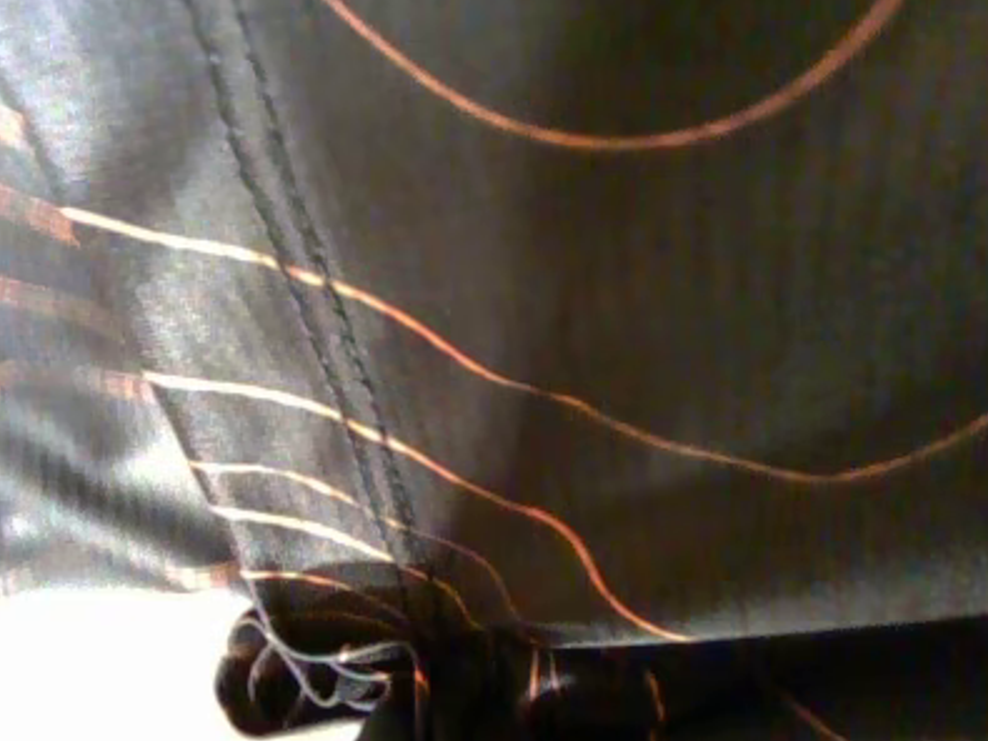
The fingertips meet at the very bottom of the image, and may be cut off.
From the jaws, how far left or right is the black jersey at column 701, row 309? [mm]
22 right
